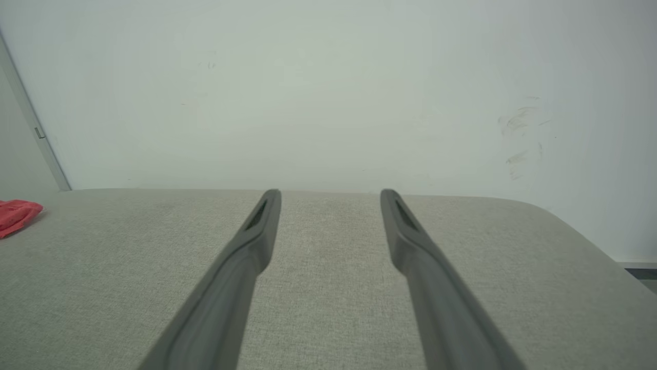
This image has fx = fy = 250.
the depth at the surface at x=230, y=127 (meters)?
0.676
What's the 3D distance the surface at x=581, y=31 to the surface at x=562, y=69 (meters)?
0.078
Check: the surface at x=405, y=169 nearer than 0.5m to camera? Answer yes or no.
no
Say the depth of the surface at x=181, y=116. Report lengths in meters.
0.685
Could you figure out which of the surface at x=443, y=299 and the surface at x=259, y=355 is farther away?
surface at x=259, y=355
